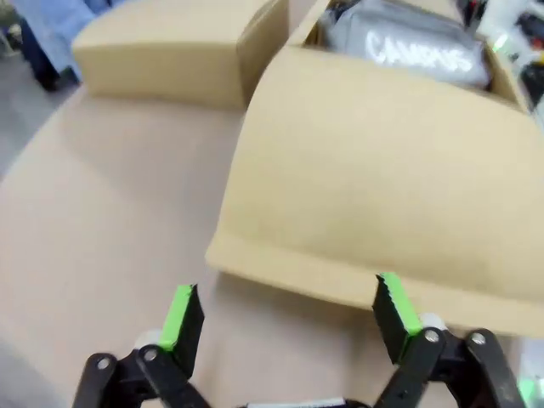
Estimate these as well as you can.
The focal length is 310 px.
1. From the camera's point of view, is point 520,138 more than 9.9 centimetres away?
Yep.
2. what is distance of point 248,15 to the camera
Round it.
Around 27 centimetres.
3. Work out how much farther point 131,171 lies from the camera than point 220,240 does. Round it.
9 centimetres behind.
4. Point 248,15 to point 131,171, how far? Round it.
Roughly 20 centimetres in a straight line.
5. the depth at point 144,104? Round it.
Estimated at 34 centimetres.
